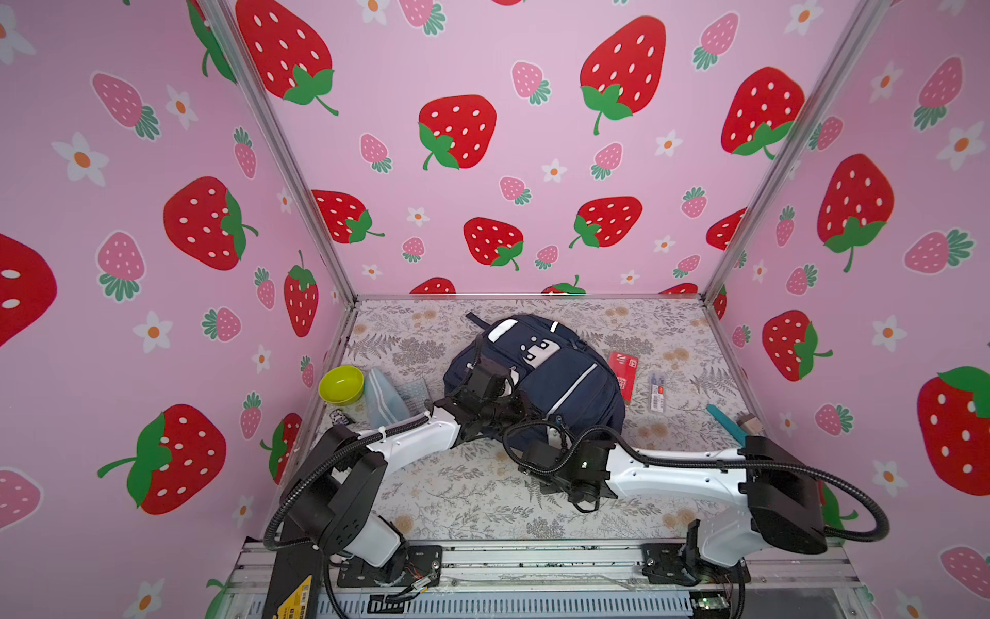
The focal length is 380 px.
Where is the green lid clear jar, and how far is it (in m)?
(350, 386), 0.978 m
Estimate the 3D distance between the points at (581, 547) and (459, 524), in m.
0.263
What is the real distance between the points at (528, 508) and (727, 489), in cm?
48.5
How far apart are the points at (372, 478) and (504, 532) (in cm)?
45.5
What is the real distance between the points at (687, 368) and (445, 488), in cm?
73.1
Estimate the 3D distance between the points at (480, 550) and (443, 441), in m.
0.330
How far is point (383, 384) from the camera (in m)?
0.963
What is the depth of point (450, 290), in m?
1.267
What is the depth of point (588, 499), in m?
0.563
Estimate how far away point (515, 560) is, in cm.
77.5
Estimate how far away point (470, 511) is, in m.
0.825
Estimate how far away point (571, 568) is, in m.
0.763
